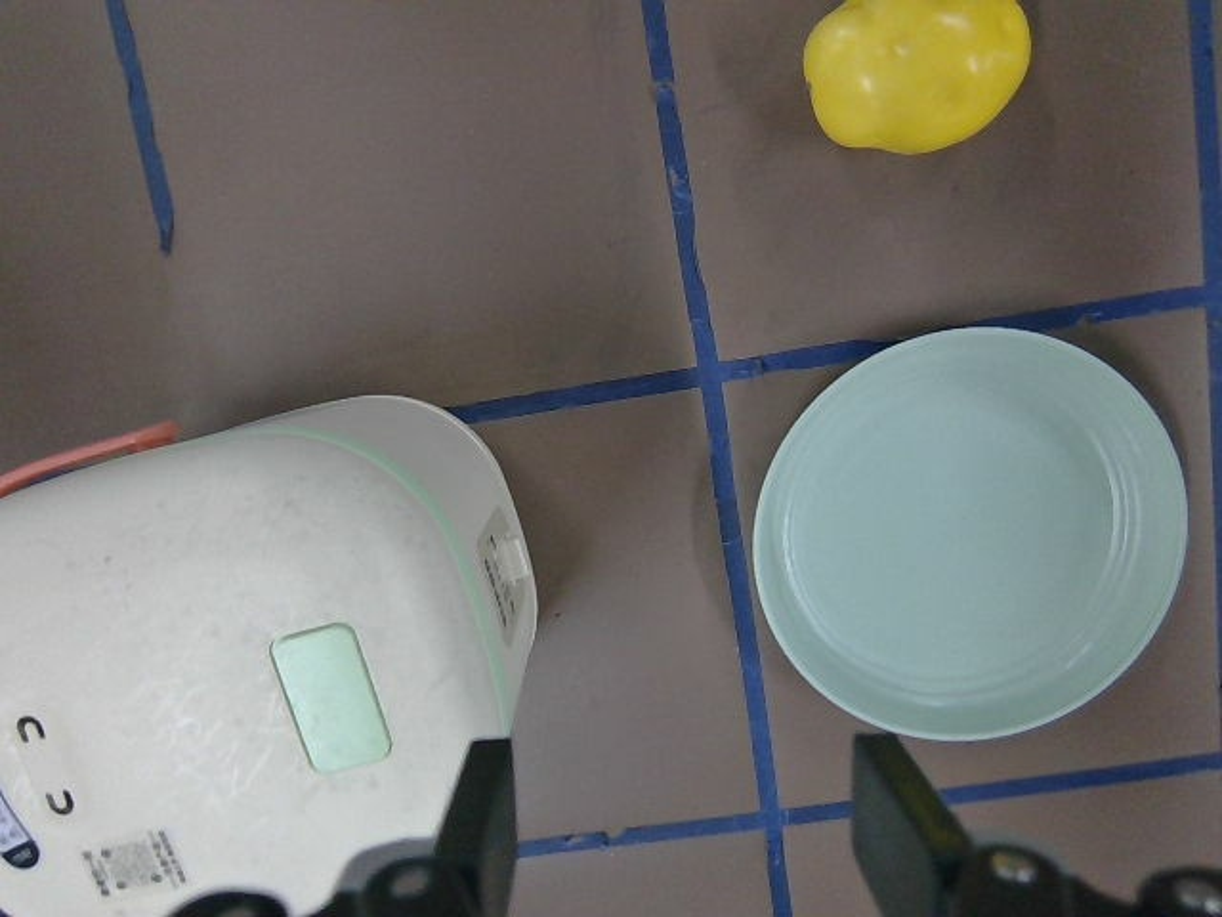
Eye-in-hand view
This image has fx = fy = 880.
The z-distance from the camera to the green button is 10.3in.
Based on the photo, the length of the green button is estimated at 1.8in.
Edge to edge, the green button spans 1.0in.
